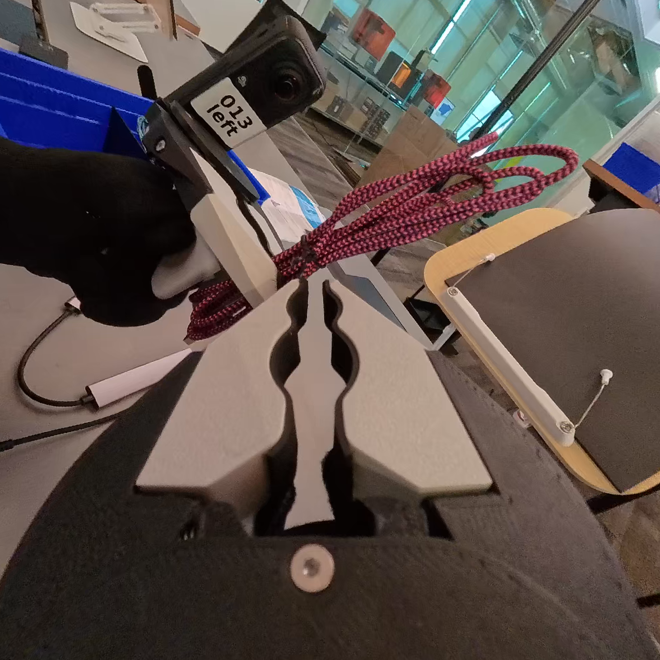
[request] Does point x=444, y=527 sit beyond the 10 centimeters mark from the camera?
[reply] No.
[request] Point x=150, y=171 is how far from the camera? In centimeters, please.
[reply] Approx. 19.7 centimeters.
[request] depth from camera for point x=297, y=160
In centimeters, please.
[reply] Approx. 344.6 centimeters.
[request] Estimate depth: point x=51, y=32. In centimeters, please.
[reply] Approx. 74.7 centimeters.
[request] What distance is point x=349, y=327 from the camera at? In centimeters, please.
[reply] Approx. 10.5 centimeters.
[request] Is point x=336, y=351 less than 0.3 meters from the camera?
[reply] Yes.
